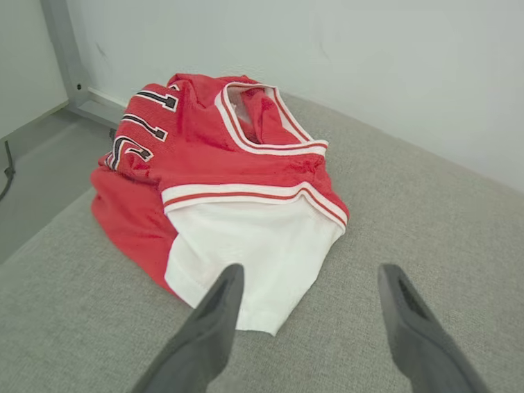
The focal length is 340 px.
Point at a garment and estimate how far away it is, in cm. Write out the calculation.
Location: (225, 171)
Edges: (118, 126), (327, 254)
Size in pixels = sqrt((327 - 118)^2 + (254 - 126)^2) = 245 px
True size ≈ 20.6 cm
Depth = focal length * true size / size in pixels = 340 * 20.6 / 245 = 28.6 cm
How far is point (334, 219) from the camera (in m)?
0.271
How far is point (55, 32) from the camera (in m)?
0.624
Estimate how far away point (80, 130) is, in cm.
81.6
